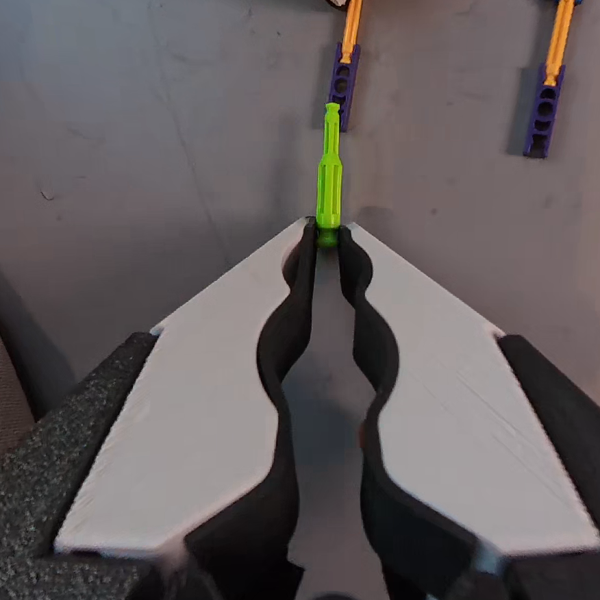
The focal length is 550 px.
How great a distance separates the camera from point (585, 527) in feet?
0.21

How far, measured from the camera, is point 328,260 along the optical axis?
0.16 meters

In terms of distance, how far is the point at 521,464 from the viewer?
0.07 meters

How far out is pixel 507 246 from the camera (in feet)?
0.47

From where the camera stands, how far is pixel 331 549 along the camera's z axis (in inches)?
6.51

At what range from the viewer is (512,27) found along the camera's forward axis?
13.7cm

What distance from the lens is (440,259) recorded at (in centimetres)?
14.8

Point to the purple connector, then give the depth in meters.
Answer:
(344, 81), 0.147 meters

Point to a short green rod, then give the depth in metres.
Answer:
[329, 174], 0.139 metres
